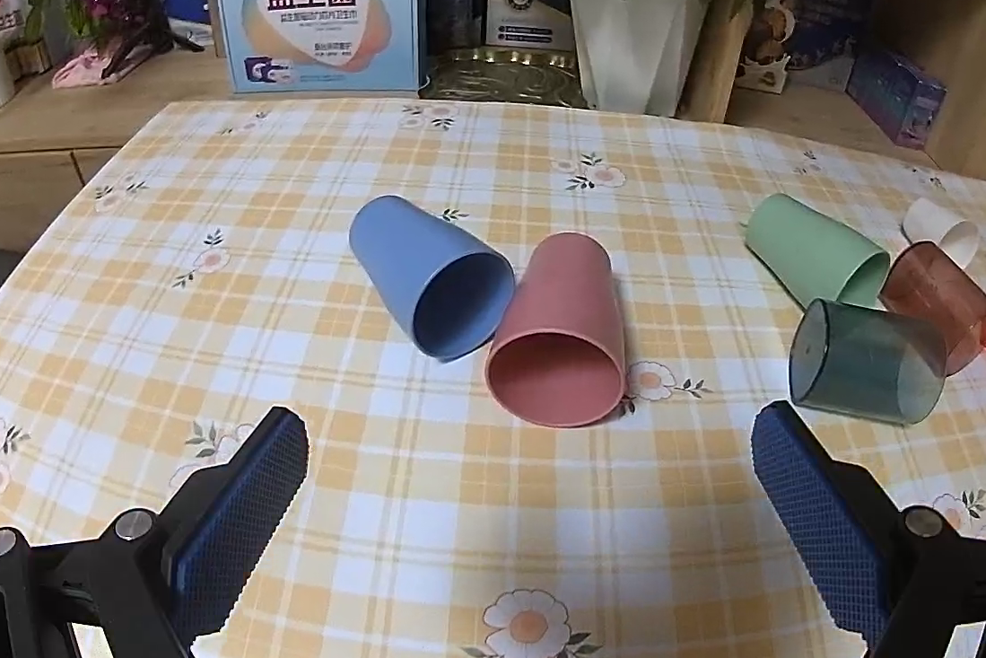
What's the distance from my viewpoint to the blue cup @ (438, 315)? 13.4 inches.
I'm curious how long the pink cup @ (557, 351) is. 4.5 inches.
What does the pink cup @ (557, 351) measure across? 2.5 inches.
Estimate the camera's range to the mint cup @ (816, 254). 13.6 inches.
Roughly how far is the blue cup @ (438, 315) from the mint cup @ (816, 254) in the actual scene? 10.2 inches.
